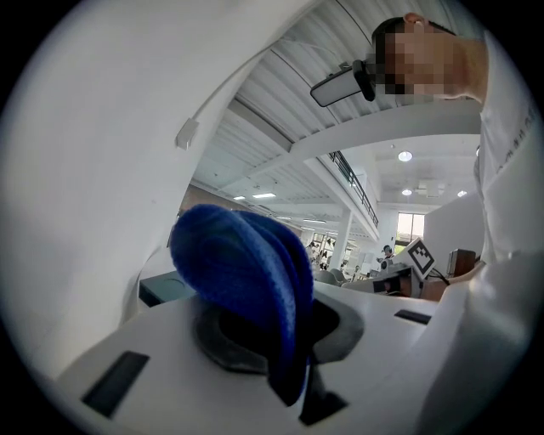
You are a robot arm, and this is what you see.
- the spot at (186, 137) camera range: 33 cm
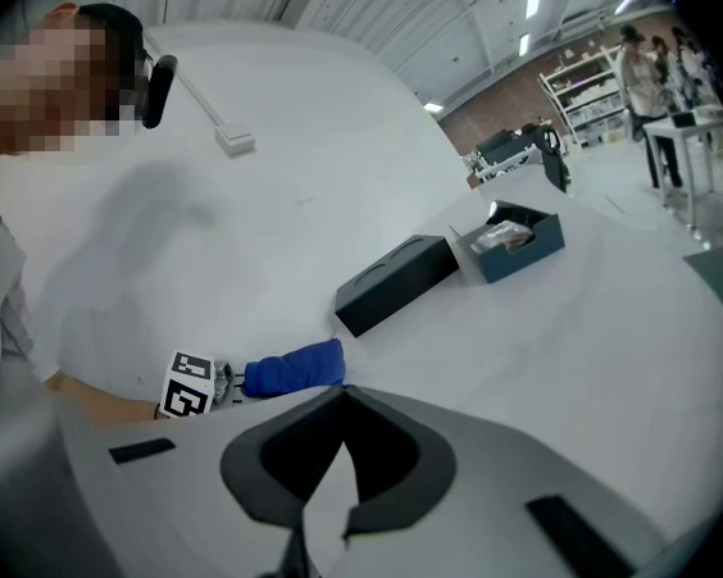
- the spot at (446, 292) camera range: 31 cm
